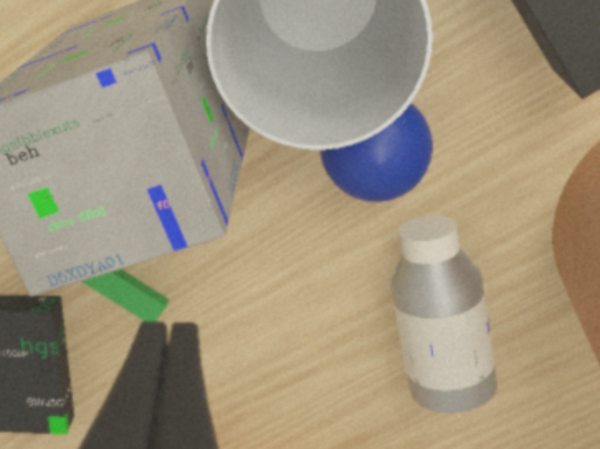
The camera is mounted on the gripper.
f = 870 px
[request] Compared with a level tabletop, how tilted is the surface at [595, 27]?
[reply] 0°
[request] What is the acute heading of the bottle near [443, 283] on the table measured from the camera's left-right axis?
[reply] 79°
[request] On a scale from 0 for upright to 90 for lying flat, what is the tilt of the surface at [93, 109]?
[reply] 90°
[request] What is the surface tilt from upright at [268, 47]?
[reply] 13°
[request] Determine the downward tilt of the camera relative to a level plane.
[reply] 65°
